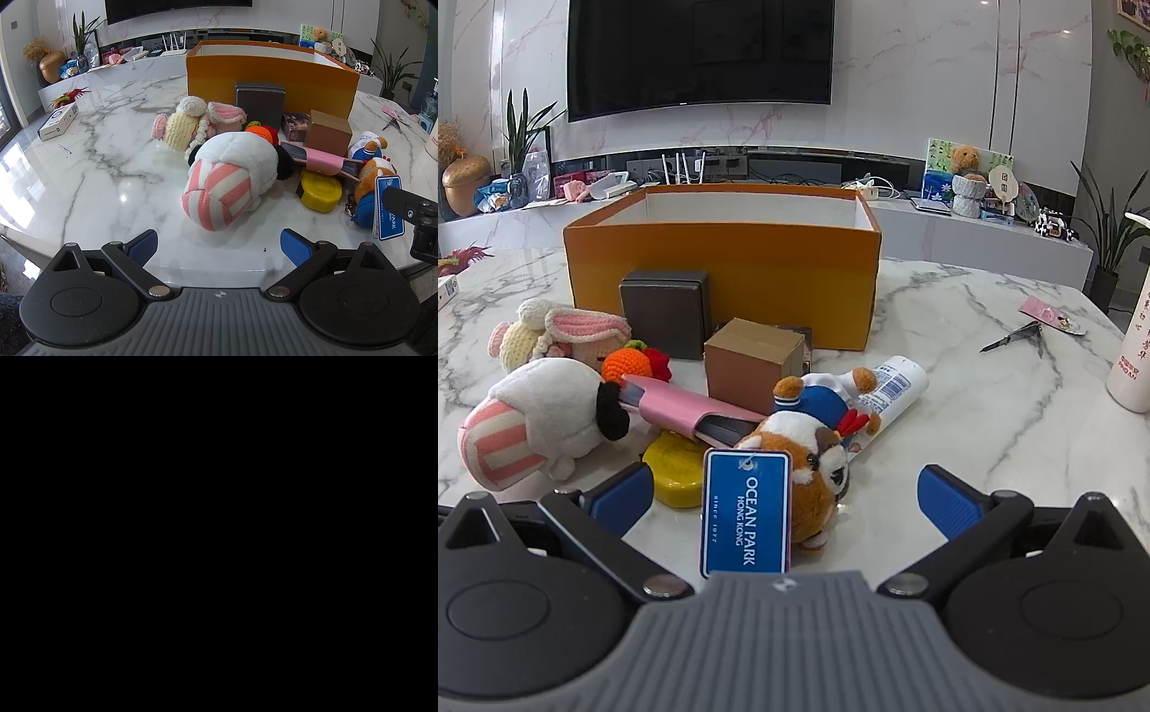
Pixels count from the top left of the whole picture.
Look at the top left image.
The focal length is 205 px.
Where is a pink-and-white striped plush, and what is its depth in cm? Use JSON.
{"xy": [227, 178], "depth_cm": 15.5}
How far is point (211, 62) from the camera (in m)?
0.263
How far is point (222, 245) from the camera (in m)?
0.181
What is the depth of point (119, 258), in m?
0.079
